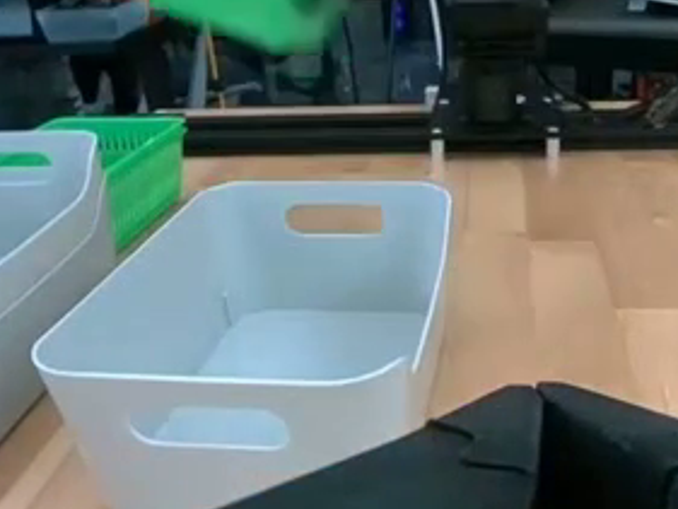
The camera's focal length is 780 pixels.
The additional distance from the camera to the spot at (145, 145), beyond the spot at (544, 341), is 17.0cm.
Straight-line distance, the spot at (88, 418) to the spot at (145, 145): 32.7cm.
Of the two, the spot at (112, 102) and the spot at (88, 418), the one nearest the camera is the spot at (88, 418).
